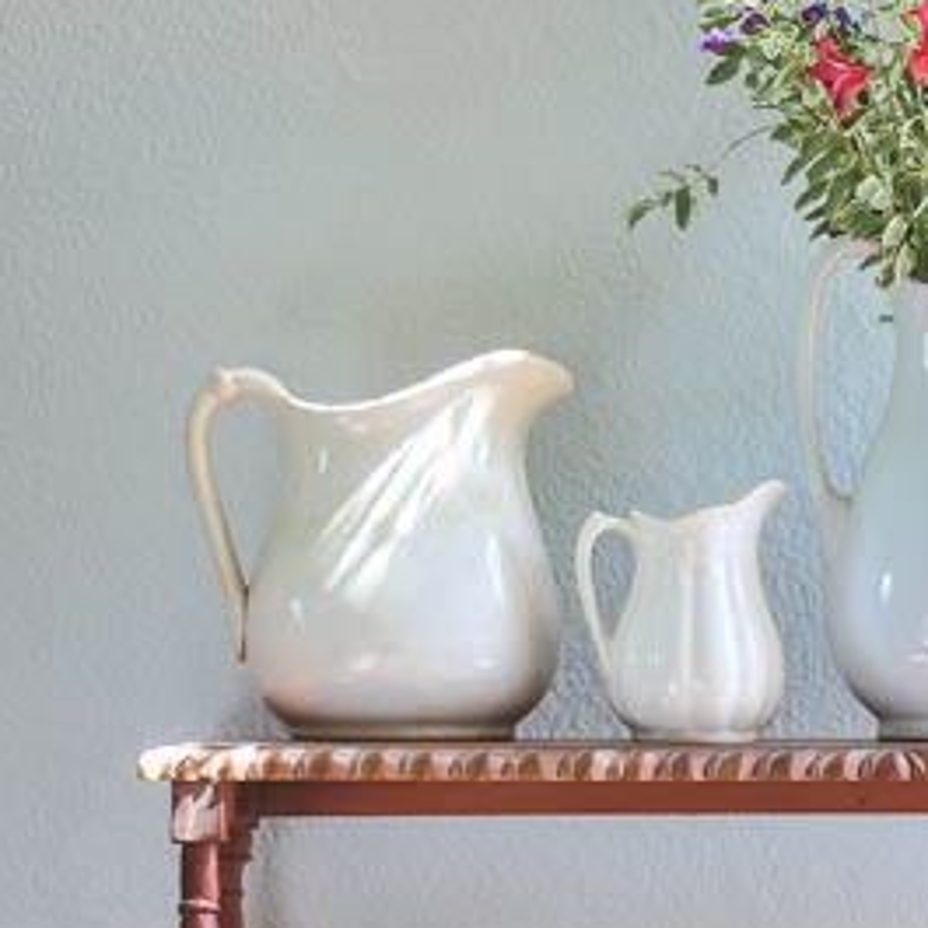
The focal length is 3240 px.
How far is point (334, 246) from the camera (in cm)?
217.5
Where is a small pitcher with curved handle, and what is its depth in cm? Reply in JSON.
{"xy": [393, 555], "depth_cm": 193.7}
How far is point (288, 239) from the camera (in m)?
2.175
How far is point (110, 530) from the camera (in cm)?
217.4
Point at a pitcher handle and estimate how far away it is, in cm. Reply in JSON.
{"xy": [807, 386], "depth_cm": 200.6}
